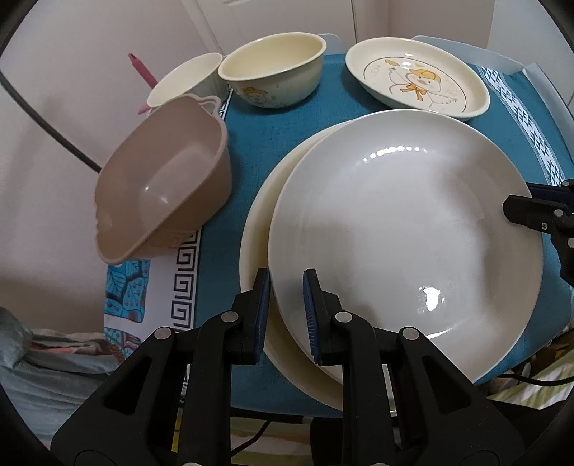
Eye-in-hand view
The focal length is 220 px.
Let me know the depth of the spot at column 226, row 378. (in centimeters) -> Roughly 5.3 centimeters from the viewpoint.
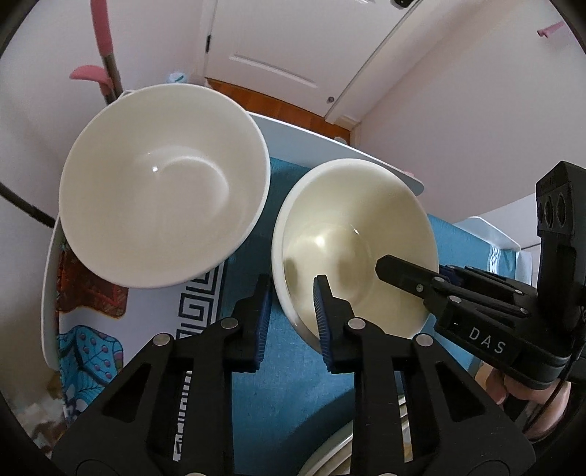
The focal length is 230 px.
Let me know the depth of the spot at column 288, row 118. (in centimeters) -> Roughly 119.3 centimeters from the viewpoint.
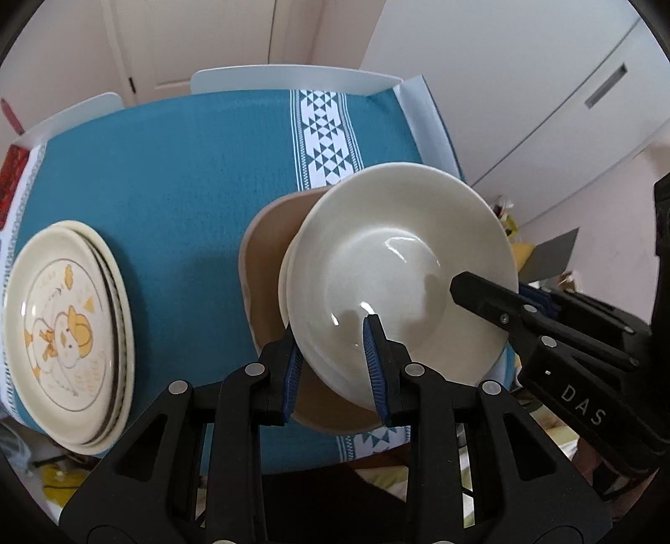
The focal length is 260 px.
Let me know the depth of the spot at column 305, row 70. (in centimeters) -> Roughly 25.4 centimeters from the viewpoint.
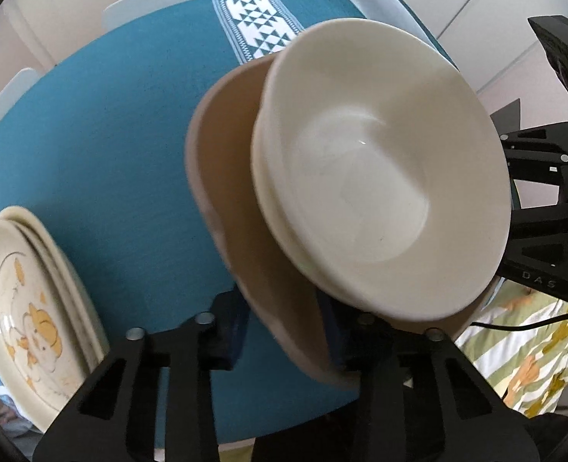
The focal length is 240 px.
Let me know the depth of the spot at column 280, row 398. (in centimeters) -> Roughly 13.8 centimeters from the viewpoint.
